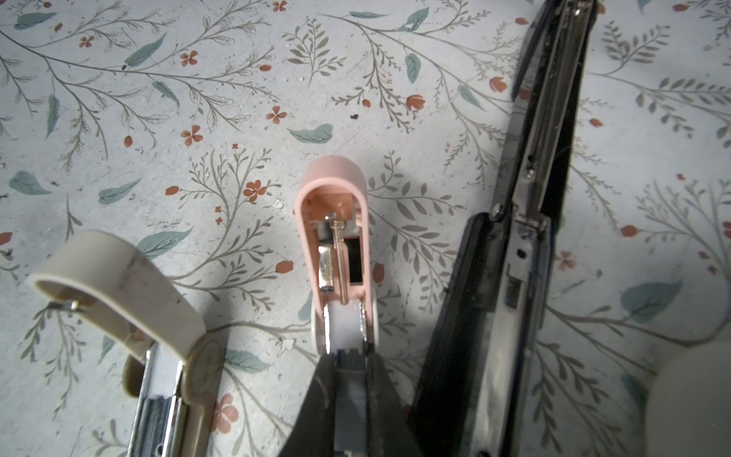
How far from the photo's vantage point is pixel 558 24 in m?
0.14

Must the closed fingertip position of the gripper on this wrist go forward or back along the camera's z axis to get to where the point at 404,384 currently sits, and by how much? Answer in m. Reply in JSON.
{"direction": "forward", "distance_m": 0.023}

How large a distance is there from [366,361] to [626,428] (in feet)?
0.38

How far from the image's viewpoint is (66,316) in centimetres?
13.5

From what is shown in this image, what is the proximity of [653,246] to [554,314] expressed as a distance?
0.204 feet

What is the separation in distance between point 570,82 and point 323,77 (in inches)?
5.40

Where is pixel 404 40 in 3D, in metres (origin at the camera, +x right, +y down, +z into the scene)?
(0.036, -0.117, 0.177)

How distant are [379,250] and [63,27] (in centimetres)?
29.6

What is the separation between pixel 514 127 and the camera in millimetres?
151

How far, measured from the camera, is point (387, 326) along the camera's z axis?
12.5cm

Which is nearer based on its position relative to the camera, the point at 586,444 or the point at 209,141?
the point at 586,444

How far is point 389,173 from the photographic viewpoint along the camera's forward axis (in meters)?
0.15

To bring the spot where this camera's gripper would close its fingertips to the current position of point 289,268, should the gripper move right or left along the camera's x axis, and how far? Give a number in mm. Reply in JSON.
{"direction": "left", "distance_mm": 32}

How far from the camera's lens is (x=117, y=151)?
164mm

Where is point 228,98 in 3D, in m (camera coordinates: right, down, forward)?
(-0.082, -0.077, 0.171)

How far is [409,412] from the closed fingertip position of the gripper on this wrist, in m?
0.04

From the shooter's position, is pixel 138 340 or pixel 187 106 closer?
pixel 138 340

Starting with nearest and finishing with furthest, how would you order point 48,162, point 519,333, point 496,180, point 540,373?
1. point 519,333
2. point 540,373
3. point 496,180
4. point 48,162

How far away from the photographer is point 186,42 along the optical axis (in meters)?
0.19

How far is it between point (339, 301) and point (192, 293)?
8.6 centimetres

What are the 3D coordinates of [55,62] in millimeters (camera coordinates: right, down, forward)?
(-220, -111, 190)

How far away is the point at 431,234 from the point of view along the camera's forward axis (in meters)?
0.14

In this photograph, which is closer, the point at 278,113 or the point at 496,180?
the point at 496,180

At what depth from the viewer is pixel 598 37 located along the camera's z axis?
168mm

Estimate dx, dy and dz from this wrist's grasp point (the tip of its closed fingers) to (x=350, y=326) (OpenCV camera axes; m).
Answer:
(0.000, -0.012, 0.006)

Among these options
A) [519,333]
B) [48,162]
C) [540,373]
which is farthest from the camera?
[48,162]

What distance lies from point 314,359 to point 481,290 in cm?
8.1
